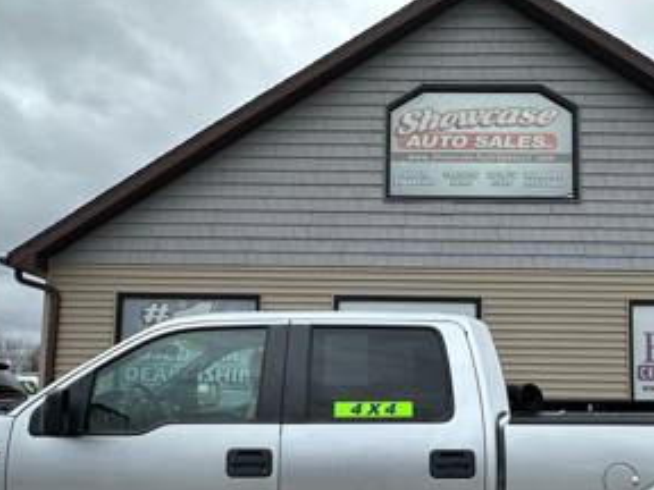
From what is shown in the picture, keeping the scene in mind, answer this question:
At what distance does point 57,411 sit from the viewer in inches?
119

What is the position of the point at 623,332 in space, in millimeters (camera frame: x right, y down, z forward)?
(3816, 1124, 7933)

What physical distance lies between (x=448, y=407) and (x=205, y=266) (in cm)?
601

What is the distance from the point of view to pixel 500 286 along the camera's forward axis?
820 centimetres

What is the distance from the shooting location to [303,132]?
9050mm

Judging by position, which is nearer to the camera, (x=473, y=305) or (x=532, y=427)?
(x=532, y=427)

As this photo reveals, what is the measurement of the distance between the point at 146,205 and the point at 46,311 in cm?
188

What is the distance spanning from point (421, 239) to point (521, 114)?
2218 mm

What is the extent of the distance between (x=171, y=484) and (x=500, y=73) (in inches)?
305

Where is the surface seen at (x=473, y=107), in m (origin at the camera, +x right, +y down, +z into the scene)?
(2.01, -1.81, 8.99)

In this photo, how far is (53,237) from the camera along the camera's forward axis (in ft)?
27.6

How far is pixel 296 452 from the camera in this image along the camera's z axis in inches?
115

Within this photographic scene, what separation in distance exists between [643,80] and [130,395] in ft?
26.9

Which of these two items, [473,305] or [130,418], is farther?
[473,305]

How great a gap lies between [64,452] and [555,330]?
21.4ft

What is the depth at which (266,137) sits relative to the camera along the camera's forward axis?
29.7 ft

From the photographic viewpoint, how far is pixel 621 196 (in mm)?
8434

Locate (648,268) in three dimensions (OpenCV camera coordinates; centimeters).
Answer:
(419, 32, 814)

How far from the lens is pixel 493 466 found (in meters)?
2.83

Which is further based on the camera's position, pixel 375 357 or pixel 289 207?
pixel 289 207

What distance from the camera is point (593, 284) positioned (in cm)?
813
